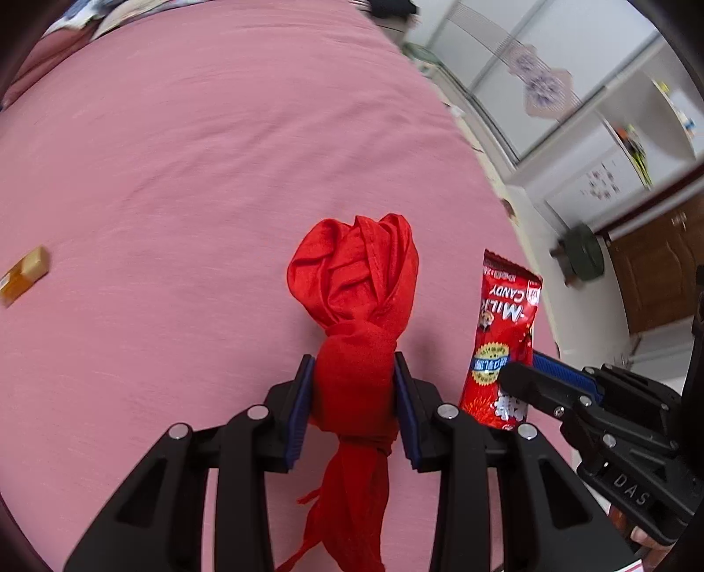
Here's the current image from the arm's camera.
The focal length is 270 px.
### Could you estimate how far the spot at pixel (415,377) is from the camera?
~23.6 centimeters

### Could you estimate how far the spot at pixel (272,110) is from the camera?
~27.8 centimeters

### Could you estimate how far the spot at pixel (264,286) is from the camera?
~22.1 centimeters

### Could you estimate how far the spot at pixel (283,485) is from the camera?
~17.7 centimeters

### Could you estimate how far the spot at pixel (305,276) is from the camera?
~11.4 centimeters

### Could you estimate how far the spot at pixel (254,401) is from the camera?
~19.3 centimeters

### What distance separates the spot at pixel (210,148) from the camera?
~24.2 centimeters

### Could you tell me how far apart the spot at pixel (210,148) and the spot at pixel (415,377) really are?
~32.5 centimeters

